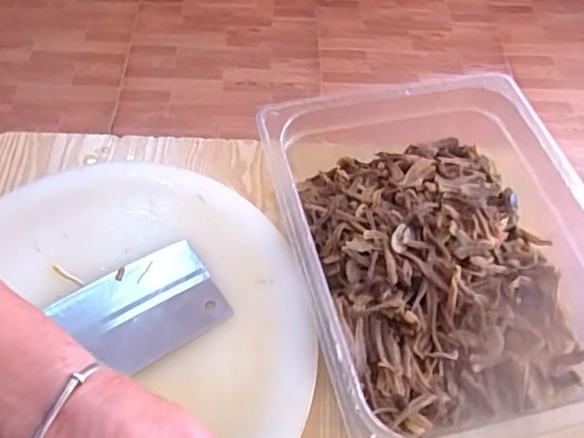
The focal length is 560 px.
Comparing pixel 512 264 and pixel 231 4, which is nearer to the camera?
pixel 512 264

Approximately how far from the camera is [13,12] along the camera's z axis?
178.3cm

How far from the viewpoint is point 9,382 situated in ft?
0.935

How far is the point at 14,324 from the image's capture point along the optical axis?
0.295 m

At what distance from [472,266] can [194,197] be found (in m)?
0.269

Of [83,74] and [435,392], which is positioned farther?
[83,74]

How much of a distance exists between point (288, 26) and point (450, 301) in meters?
1.547

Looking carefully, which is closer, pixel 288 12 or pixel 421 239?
pixel 421 239

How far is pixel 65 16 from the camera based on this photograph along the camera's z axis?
1761 millimetres

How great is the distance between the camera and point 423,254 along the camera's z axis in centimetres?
49.9

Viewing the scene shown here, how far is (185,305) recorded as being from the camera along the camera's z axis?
491 mm

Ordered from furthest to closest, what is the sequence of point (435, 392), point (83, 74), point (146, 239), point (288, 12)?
1. point (288, 12)
2. point (83, 74)
3. point (146, 239)
4. point (435, 392)

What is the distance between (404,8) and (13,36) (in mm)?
1274

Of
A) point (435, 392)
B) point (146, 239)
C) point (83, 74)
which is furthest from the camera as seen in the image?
point (83, 74)

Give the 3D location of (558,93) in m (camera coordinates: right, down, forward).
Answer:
(0.796, -0.378, 1.707)

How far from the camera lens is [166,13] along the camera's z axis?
5.991 feet

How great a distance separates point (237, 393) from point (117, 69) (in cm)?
140.6

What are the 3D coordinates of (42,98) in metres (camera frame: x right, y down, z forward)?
(-0.735, -0.355, 1.594)

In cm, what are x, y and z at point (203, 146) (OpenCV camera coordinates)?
(-10.0, -8.2, 61.8)

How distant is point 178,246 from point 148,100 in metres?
1.208

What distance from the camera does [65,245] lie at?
0.523 meters

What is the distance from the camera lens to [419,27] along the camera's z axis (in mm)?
1834

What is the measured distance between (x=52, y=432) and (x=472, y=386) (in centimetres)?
34.7
